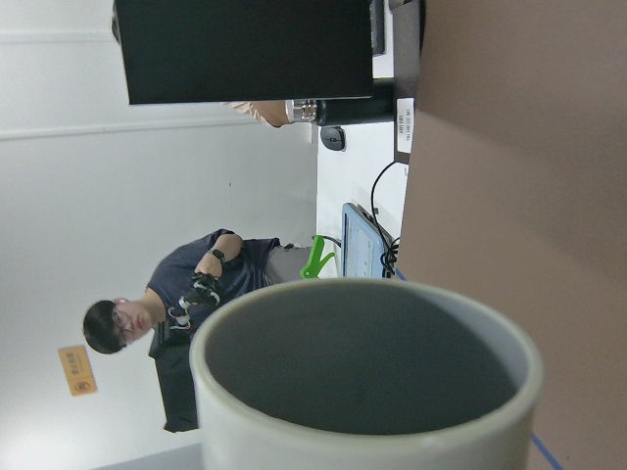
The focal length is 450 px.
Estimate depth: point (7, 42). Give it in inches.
That's 77.1 in.

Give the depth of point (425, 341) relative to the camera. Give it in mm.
148 mm.

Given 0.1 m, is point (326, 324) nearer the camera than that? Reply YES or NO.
NO

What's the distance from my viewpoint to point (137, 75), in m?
Somewhere near 0.508 m.

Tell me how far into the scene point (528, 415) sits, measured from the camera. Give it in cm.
I'd say 10.9 cm.

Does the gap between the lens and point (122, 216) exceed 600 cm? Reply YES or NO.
NO

